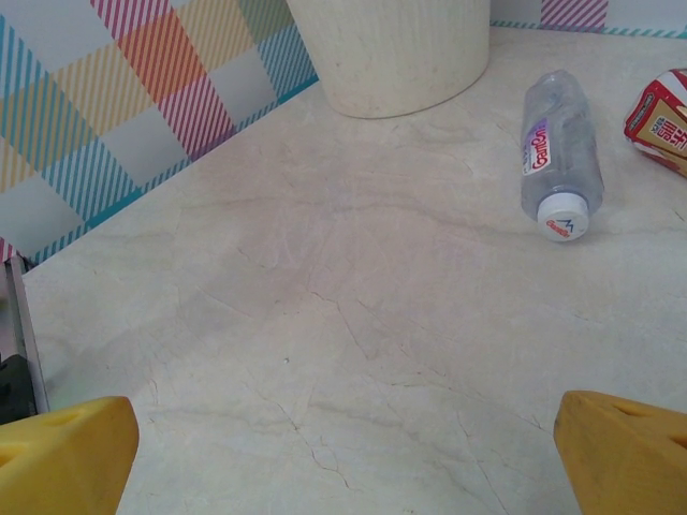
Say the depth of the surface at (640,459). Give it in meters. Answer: 0.069 m
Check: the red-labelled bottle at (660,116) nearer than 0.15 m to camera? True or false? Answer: False
